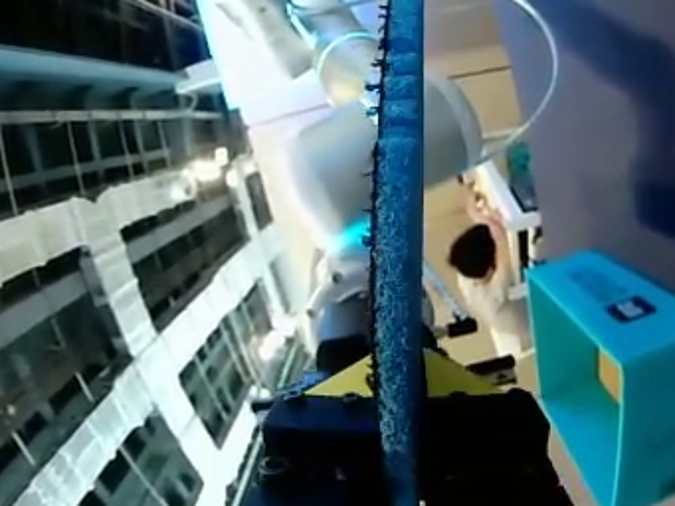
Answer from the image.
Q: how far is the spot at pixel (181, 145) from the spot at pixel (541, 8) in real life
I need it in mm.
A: The distance is about 6403 mm.
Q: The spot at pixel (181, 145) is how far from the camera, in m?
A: About 6.180 m from the camera.
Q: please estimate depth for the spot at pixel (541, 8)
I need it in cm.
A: It's about 58.6 cm away.
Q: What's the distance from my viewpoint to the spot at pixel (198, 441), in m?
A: Roughly 4.767 m from the viewpoint.
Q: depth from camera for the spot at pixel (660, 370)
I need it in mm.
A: Its depth is about 337 mm.
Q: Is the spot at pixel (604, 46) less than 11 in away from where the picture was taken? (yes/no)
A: no
